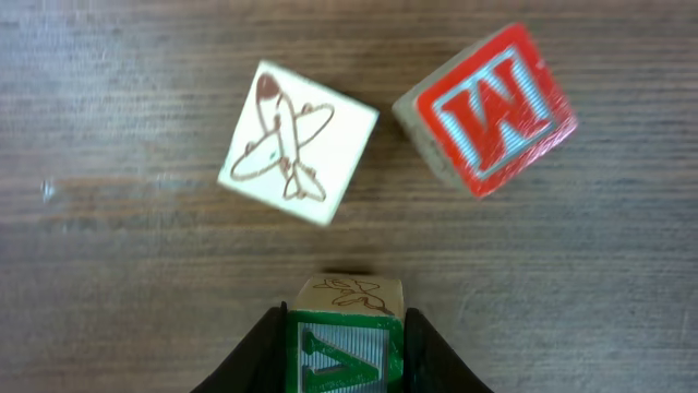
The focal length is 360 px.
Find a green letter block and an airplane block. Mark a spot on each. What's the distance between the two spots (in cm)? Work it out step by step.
Green letter block: at (347, 329), depth ~ 8.6 cm
Airplane block: at (297, 143), depth ~ 8.2 cm
Difference across the image ~ 4.6 cm
Depth difference = 8.6 - 8.2 = 0.4 cm
Straight-line distance = sqrt(difference across the image**2 + depth difference**2) = sqrt(4.6**2 + 0.4**2) = 4.6 cm
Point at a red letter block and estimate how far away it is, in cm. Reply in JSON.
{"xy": [488, 109], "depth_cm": 8.2}
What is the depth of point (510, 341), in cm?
12.9
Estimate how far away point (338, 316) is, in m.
0.09
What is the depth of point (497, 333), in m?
0.13
